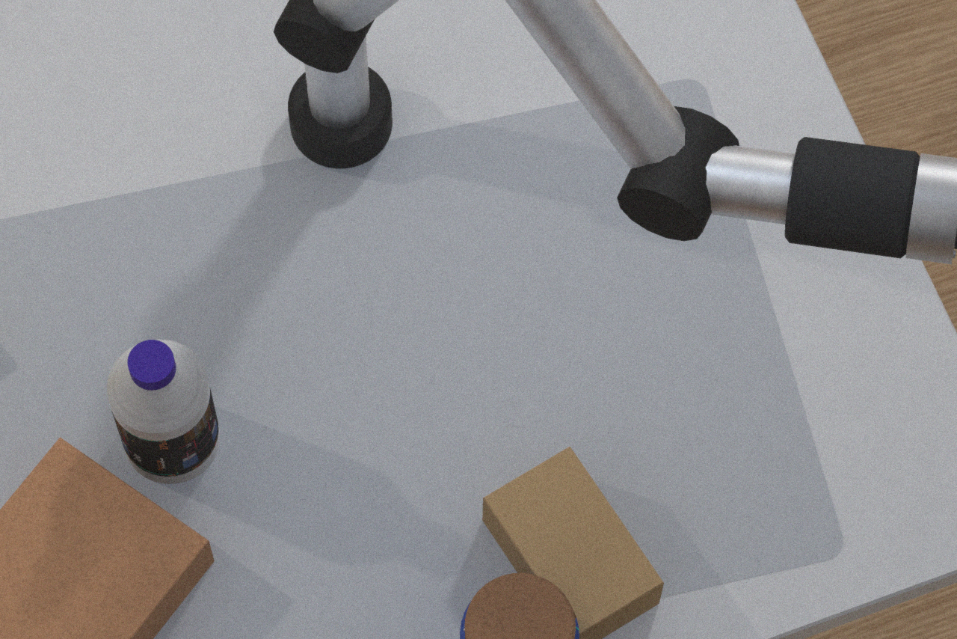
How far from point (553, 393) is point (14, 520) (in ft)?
1.242

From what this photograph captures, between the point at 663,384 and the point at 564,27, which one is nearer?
the point at 564,27

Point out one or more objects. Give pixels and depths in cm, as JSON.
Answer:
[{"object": "bottle", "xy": [164, 411], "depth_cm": 171.6}]

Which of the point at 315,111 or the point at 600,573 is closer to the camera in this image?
the point at 600,573

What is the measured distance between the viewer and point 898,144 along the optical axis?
2668 mm

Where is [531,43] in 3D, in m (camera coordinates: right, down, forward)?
(0.039, -0.203, 1.952)

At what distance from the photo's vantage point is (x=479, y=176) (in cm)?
190.8

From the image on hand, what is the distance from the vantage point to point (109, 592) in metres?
1.735

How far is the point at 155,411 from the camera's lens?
1716mm

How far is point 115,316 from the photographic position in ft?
6.109

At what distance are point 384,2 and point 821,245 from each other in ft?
1.056

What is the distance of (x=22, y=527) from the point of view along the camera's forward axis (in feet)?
5.748

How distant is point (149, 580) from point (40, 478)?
10.4cm

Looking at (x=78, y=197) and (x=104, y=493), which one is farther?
(x=78, y=197)

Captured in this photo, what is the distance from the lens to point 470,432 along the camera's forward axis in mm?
1829

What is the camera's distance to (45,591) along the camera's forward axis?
1735mm

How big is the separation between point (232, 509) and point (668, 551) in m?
0.298

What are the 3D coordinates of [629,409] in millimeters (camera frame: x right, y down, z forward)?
(105, 62, 1837)
